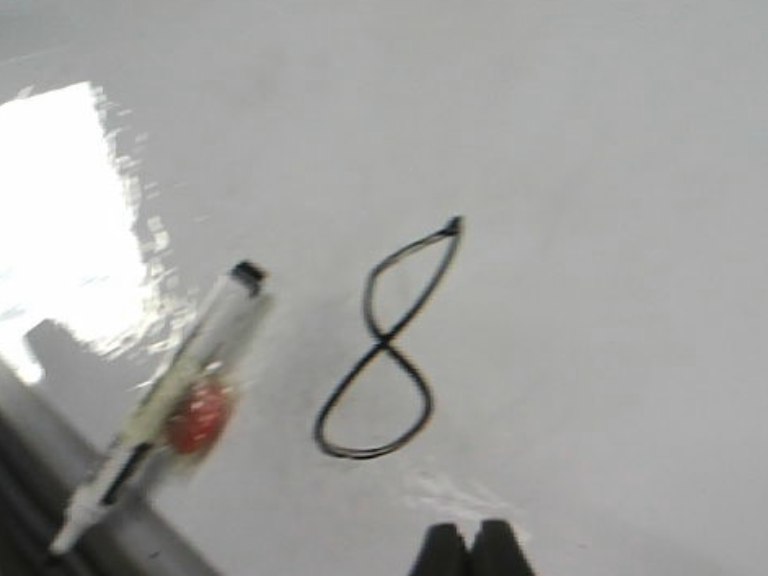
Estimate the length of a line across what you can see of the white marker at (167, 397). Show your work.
Physical size ≈ 13.6 cm
Endpoints: (61, 554), (255, 268)
Size in the image = √((255 − 61)² + (554 − 268)²) = 346 px
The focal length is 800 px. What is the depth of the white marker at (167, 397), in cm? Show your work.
Distance = focal length × physical size ÷ size in the image = 800 × 13.6 ÷ 346 = 31.4 cm
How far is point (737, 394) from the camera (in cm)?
22.0
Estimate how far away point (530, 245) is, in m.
0.278
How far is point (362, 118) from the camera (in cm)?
35.4
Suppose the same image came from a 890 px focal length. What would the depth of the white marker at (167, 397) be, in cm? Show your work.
Distance = focal length × physical size ÷ size in the image = 890 × 13.6 ÷ 346 = 35.0 cm
